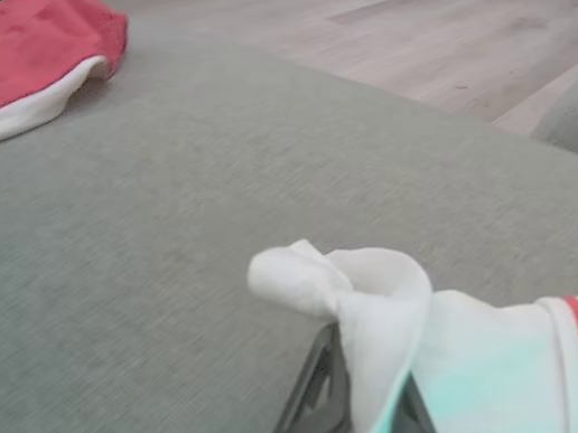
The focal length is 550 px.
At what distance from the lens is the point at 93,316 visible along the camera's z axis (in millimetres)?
197

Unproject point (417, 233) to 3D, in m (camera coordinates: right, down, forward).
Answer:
(0.055, 0.007, 0.232)

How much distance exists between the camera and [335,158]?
11.43 inches

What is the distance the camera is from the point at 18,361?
18.3 centimetres

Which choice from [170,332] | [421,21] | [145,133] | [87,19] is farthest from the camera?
[421,21]

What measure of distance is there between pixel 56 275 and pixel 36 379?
5.0 cm

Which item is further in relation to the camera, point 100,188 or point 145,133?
point 145,133

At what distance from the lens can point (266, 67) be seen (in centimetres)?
43.1

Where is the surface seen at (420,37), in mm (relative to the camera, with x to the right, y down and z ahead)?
(392, -526, 1681)

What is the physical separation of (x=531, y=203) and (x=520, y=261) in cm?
5.4

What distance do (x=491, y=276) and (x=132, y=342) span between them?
0.437 feet

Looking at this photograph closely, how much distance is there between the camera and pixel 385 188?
0.866 ft

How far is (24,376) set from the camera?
17.7 cm

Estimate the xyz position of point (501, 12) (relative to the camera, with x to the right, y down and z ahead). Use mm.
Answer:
(727, -695, 1923)

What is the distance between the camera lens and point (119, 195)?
0.260 meters

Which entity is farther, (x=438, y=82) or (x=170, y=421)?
(x=438, y=82)

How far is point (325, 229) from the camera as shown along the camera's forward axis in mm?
234

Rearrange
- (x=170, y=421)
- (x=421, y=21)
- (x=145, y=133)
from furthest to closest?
(x=421, y=21)
(x=145, y=133)
(x=170, y=421)

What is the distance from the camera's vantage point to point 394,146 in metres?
0.309

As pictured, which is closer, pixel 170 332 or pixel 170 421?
pixel 170 421

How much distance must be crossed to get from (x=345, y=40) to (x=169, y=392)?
5.167 feet

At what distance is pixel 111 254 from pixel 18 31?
210 millimetres

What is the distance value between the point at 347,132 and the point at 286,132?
35 mm
